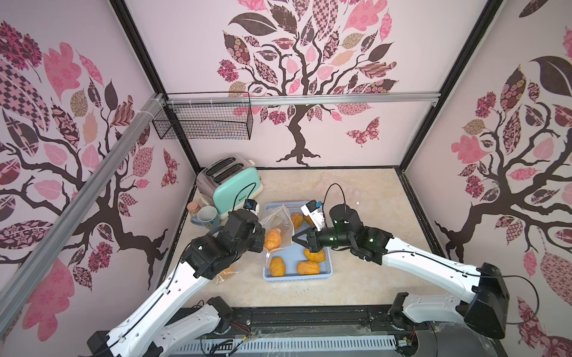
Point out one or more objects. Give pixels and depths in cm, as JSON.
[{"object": "black base frame", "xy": [418, 339], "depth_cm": 72.0}, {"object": "white slotted cable duct", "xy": [202, 344], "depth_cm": 71.6}, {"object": "white blue ceramic mug", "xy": [207, 214], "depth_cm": 94.4}, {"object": "small pink cup", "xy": [193, 207], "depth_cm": 93.3}]
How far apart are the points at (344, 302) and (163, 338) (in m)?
0.58
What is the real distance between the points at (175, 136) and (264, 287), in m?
0.80
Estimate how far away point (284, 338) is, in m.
0.72
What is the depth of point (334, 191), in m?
1.11
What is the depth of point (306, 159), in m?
1.24
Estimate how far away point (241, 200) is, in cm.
102.9
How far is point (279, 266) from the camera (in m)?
0.82
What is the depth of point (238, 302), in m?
0.80
